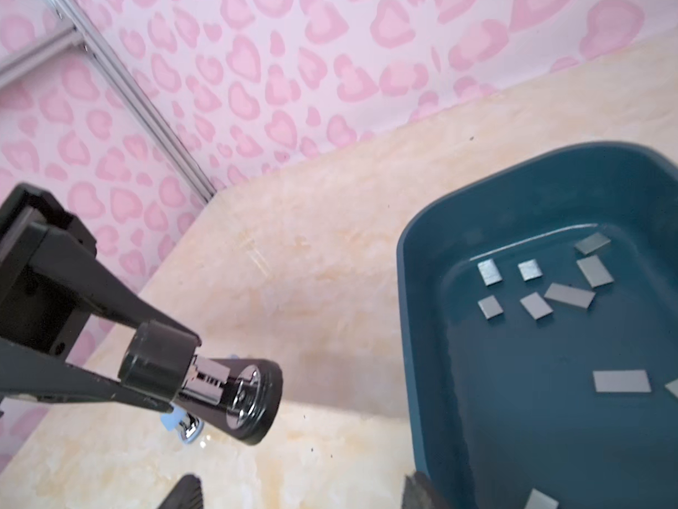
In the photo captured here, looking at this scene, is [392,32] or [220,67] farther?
[220,67]

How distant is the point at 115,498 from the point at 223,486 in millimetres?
147

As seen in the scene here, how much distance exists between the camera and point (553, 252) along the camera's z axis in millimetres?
308

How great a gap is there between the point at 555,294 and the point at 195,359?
0.25m

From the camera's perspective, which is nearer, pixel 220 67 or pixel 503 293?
pixel 503 293

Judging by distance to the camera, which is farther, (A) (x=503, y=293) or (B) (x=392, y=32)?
(B) (x=392, y=32)

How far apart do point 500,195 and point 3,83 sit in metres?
0.79

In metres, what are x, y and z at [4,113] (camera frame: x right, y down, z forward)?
(-0.594, -0.234, 0.613)

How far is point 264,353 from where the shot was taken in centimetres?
39.5

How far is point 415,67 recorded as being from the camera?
1.929ft

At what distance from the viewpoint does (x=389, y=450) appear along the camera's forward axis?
0.26m

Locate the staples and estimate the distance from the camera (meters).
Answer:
(622, 380), 0.224 meters

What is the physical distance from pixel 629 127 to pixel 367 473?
0.37m

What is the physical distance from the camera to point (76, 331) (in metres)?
0.19

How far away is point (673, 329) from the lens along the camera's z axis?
234 millimetres

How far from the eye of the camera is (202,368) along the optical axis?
0.15 meters

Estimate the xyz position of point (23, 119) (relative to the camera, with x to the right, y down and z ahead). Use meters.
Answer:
(-0.578, -0.230, 0.635)

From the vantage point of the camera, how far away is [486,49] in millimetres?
544
